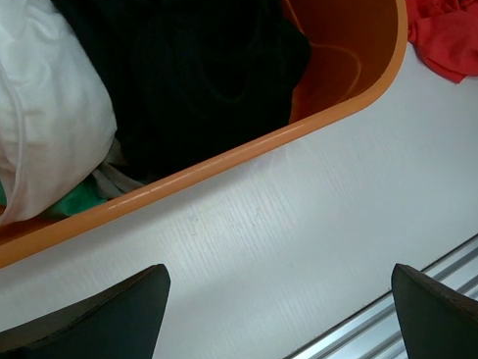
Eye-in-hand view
Check: the orange bin at (354, 25) lies to the left of the end effector? Reply YES or NO.
=> NO.
Tell me whether the white garment at (40, 112) is left or right of the end effector.
=> left
How far forward must the end effector still travel before its fingertips draw level with the orange bin at (354, 25) (m)?
=> 0.219
Would moving the gripper 0.06 meters in its pointing direction leave it still before the white garment at (40, 112)? Reply YES or NO.
=> YES.
